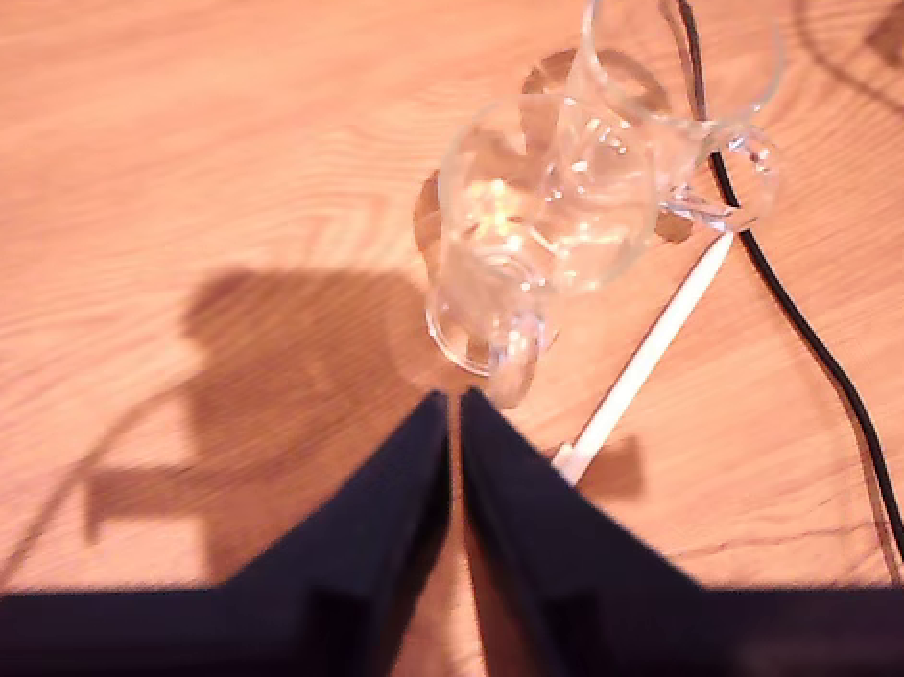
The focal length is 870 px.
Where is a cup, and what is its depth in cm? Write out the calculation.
Position in the image: (689, 23)
Opposite edges: (641, 131), (771, 25)
Span in pixels = √((771 - 641)² + (131 - 25)²) = 168 px
Physical span ≈ 5.5 cm
Depth = focal length × physical span / span in pixels = 870 × 5.5 / 168 = 28.5 cm
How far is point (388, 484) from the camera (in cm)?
10.0
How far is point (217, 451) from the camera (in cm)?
32.0
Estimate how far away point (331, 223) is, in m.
0.359
